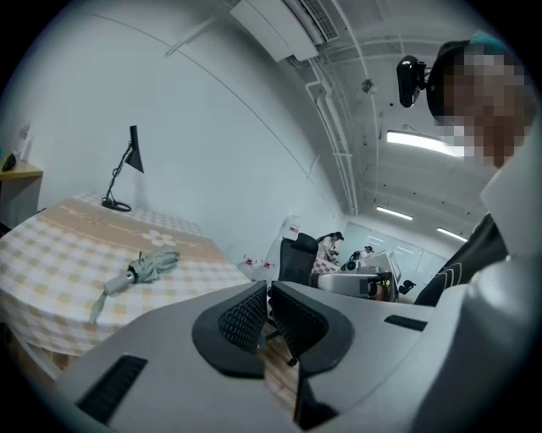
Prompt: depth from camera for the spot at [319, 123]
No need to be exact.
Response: 2.2 metres

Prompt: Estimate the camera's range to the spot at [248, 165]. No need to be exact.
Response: 1.4 metres

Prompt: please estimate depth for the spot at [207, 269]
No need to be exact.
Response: 0.5 metres

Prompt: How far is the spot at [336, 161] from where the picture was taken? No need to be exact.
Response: 2.4 metres

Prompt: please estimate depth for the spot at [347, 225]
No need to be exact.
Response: 4.8 metres

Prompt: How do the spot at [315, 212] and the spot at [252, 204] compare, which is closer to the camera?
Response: The spot at [252, 204]

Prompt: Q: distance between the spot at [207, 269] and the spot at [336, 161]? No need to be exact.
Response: 2.8 metres

